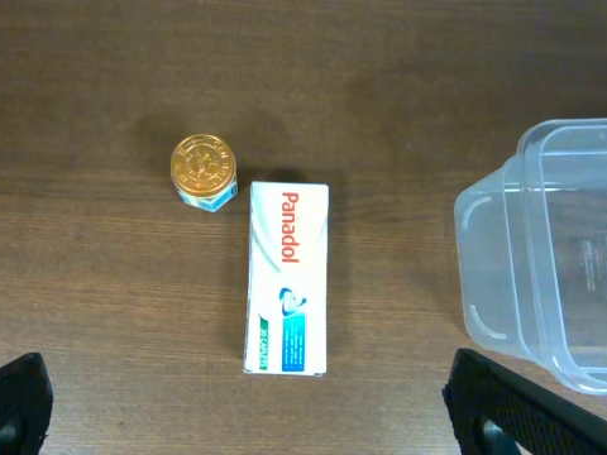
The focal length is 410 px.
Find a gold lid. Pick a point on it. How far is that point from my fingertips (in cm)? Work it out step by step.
Where the fingertips would meet: at (249, 374), depth ≈ 9.5 cm
Gold lid: at (202, 167), depth ≈ 24.9 cm
Ahead = object depth - fingertip depth = 24.9 - 9.5 = 15.4 cm
Right of the fingertips ≈ -2.9 cm
Down from the fingertips ≈ -7.1 cm
Distance = sqrt(ahead^2 + right^2 + down^2) = sqrt(15.4^2 + (-2.9)^2 + (-7.1)^2) = 17.2 cm
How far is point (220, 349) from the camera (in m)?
0.28
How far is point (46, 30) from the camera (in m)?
0.32
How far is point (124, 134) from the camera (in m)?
0.31
